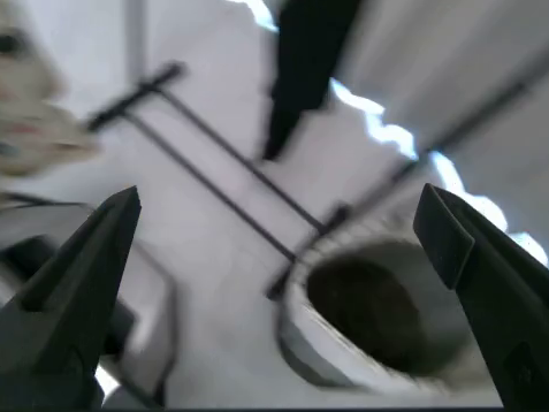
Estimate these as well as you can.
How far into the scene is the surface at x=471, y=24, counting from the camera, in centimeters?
95.3 cm.

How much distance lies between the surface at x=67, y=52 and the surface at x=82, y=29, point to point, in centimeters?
10.9 cm.

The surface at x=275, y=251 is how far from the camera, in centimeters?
111.5 cm.

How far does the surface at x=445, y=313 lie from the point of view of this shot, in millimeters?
949 mm.

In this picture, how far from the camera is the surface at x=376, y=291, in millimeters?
1085 mm.

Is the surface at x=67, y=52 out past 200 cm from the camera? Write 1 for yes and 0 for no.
0

